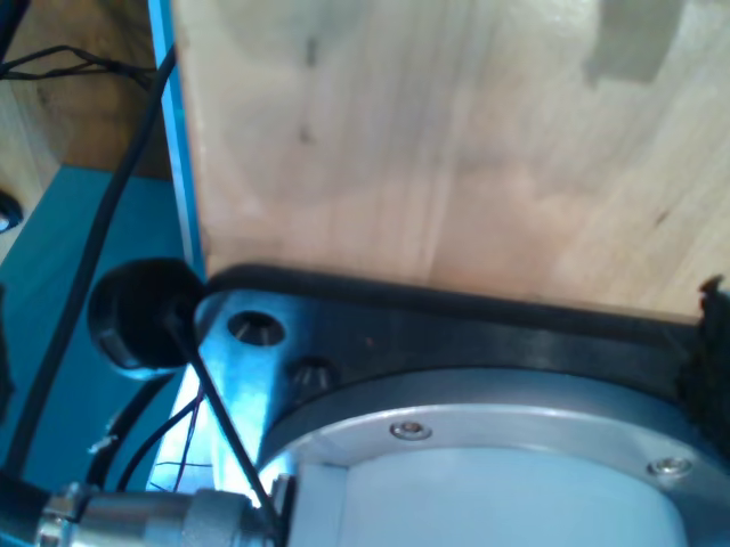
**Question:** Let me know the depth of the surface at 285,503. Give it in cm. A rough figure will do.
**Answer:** The surface at 285,503 sits about 15 cm away.

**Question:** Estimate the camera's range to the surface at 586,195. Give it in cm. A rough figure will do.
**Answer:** I'd say 11 cm.

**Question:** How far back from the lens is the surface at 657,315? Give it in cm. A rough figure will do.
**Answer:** Depth: 13 cm.

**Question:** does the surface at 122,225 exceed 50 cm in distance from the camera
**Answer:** yes

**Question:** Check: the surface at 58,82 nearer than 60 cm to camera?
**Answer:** no

